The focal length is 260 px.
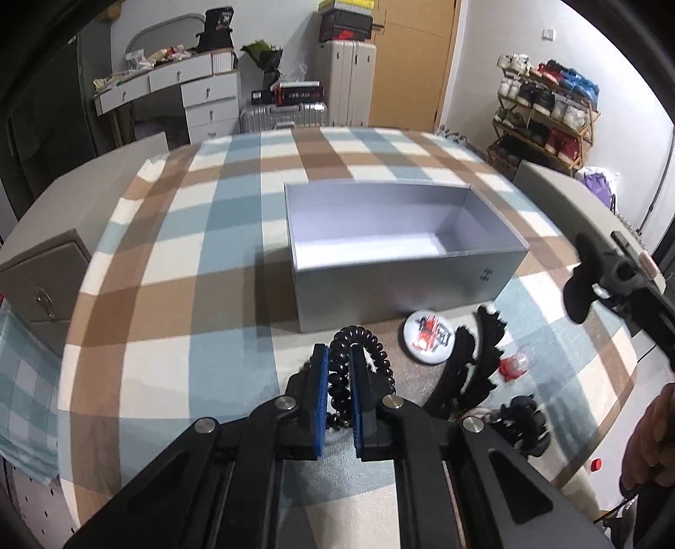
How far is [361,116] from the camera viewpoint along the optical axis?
139.9 cm

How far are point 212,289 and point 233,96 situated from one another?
1539 millimetres

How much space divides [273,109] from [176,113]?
3.062ft

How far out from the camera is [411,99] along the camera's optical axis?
1.770 metres

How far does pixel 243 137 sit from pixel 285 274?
40.9cm

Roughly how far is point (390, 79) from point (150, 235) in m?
2.241

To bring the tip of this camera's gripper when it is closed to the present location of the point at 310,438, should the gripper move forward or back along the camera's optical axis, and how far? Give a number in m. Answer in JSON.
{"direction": "back", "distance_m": 0.064}

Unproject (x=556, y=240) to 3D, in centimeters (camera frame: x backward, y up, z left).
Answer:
(-30.2, 7.8, -35.0)

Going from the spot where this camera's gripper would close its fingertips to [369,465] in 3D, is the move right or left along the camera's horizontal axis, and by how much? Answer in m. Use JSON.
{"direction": "right", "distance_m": 0.019}

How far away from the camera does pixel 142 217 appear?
0.866 feet

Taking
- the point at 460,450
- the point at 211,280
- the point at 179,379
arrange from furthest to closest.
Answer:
the point at 211,280 > the point at 179,379 > the point at 460,450

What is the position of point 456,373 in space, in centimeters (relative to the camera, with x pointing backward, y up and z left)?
(-15.6, -5.7, -8.0)

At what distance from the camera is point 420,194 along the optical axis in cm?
22.4

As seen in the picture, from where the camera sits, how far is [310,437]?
0.067m

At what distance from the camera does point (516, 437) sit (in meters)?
0.102

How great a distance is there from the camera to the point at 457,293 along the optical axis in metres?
0.188

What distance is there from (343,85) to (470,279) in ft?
5.184

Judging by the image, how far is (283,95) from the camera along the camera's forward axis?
1.042 meters

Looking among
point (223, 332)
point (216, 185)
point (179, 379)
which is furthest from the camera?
point (216, 185)

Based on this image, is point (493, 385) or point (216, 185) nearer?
point (493, 385)

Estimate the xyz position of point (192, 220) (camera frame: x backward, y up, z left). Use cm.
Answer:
(-25.9, 7.9, 16.8)

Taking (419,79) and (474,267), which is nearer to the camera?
(474,267)

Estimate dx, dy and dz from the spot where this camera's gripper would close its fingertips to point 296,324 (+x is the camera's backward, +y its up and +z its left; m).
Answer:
(-0.054, 0.009, 0.030)

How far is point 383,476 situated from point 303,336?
0.108 m

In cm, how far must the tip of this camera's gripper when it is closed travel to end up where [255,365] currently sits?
6.5

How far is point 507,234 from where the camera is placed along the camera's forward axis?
0.609 ft

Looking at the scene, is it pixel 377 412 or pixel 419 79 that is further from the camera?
pixel 419 79
